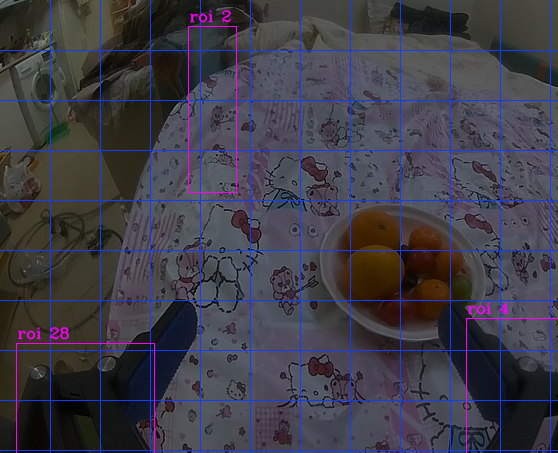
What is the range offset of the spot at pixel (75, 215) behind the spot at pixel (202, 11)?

46.3 centimeters.

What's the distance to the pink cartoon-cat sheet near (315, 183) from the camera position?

41.2 centimeters.

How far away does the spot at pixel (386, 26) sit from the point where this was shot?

121.9 centimeters.

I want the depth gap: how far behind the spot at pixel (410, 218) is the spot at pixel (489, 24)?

67.7 centimeters.

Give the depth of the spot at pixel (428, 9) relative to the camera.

113.4 centimeters.

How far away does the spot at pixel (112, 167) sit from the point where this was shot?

85.9 centimeters.

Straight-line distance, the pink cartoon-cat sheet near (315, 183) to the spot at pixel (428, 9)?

159.6 centimeters.

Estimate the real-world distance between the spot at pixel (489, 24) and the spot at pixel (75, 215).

250.4 centimeters.

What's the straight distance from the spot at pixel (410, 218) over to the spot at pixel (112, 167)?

93.0 centimeters.

